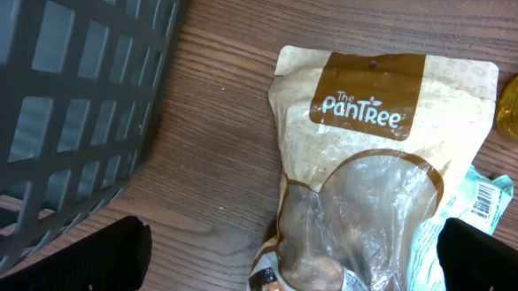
Starting from the middle of the photo, should the arm slide left or right to touch the teal packet at pixel column 476, row 205?
[A] right
[B] left

A

Would cropping away the left half of the photo leave the teal packet at pixel column 476, row 205 in it?
[A] no
[B] yes

B

